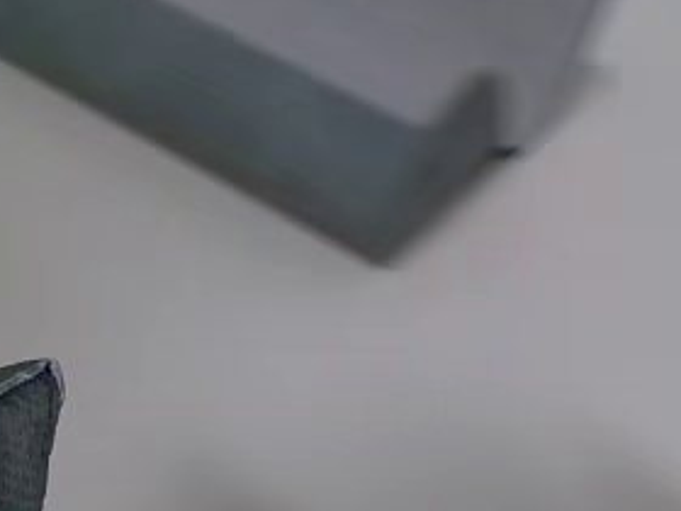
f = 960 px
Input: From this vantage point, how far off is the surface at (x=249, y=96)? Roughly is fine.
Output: 9 inches.
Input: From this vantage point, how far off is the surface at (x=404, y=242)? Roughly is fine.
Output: 9 inches.
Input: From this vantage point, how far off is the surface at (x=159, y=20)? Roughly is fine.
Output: 10 inches.
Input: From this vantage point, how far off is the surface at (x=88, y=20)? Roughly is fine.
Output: 10 inches.
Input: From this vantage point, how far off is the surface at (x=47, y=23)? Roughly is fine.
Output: 10 inches.
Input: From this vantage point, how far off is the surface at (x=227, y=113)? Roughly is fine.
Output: 10 inches.
